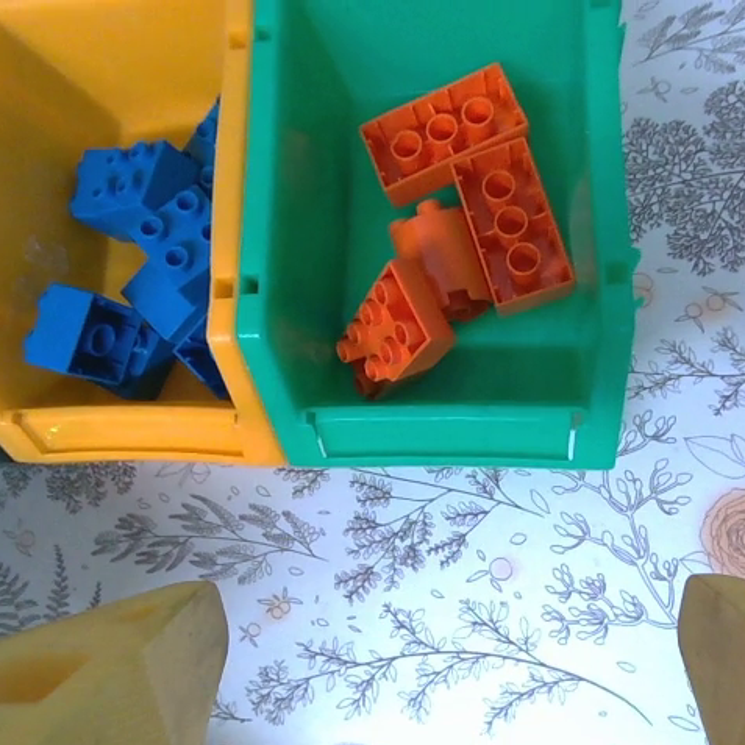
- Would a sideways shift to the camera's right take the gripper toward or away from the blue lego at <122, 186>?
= away from
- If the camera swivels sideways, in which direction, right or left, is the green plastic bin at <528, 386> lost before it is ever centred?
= left
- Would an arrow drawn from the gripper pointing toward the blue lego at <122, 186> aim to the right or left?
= left
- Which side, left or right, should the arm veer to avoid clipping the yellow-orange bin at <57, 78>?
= right
